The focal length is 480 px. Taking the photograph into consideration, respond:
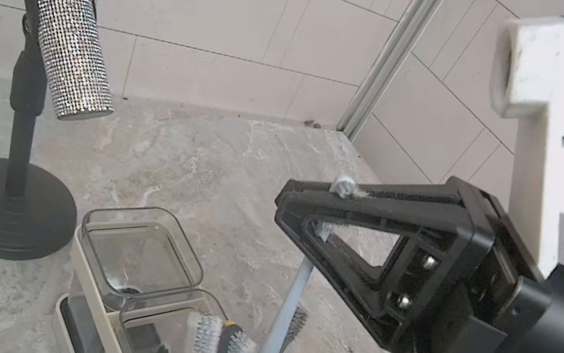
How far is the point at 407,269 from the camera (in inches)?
8.50

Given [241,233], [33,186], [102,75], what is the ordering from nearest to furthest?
[102,75] → [33,186] → [241,233]

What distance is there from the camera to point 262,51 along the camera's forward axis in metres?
0.769

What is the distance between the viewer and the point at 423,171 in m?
0.861

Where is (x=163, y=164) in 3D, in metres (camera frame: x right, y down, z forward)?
(-0.148, -0.009, 0.598)

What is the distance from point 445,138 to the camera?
83.2 cm

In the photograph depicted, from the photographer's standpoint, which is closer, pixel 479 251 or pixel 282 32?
pixel 479 251

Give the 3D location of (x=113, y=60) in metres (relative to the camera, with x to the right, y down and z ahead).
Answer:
(-0.225, -0.137, 0.662)

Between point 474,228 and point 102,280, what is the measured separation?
232 millimetres

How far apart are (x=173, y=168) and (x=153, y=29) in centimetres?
18.3

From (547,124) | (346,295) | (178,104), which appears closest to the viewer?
(547,124)

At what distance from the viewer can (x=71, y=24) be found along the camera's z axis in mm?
320

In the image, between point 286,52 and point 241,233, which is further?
point 286,52

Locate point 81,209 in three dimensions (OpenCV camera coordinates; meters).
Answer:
(-0.205, 0.034, 0.484)

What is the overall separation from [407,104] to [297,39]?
0.234 metres

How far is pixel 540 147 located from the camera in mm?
194

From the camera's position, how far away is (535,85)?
19.0cm

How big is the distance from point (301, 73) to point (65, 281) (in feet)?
1.758

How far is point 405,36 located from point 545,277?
28.98 inches

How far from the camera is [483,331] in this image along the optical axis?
0.185m

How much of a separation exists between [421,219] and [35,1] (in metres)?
0.268

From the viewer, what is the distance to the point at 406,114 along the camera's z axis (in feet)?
2.915

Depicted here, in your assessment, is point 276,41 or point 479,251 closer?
point 479,251
